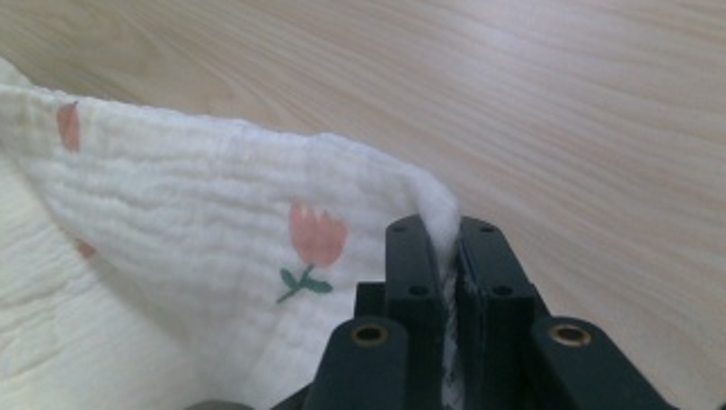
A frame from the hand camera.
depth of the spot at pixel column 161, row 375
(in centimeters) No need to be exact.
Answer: 16 centimeters
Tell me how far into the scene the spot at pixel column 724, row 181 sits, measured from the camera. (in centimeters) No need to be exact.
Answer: 16 centimeters
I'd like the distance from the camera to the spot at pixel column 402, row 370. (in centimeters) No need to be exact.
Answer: 6 centimeters
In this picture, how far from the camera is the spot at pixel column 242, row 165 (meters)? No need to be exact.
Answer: 0.18 meters
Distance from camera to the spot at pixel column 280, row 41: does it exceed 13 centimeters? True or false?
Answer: True
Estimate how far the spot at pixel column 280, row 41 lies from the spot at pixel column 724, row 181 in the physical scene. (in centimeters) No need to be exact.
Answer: 22 centimeters
